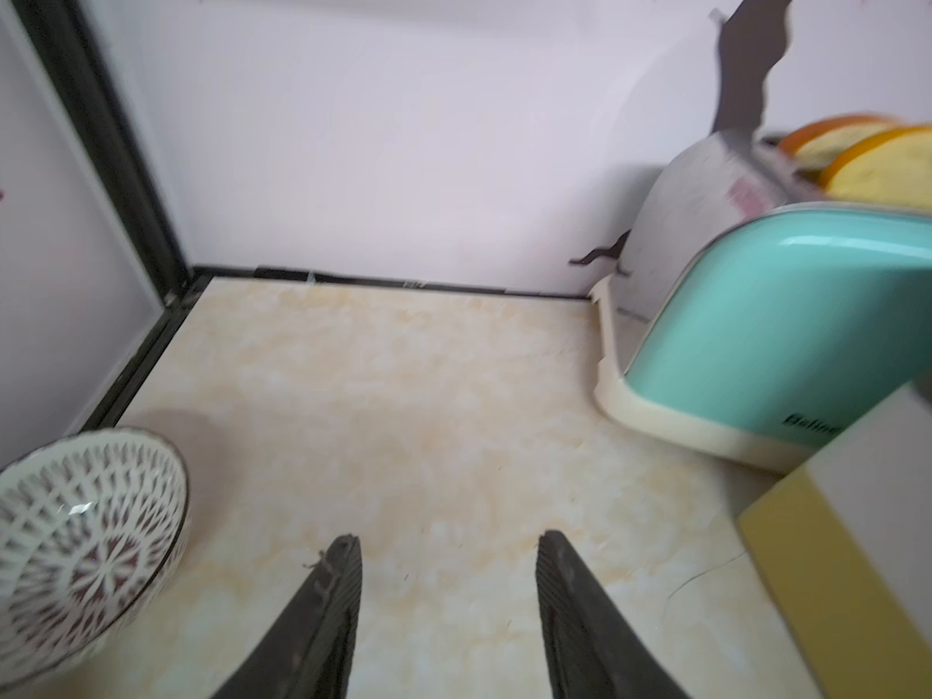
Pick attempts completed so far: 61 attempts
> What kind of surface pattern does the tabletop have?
Mottled, marble-like pattern
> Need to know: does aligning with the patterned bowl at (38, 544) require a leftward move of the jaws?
Yes.
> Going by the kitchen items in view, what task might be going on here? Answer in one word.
Toasting
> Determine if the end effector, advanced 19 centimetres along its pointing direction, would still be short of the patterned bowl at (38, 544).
No.
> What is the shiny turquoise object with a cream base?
A toaster
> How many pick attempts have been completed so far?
61 attempts
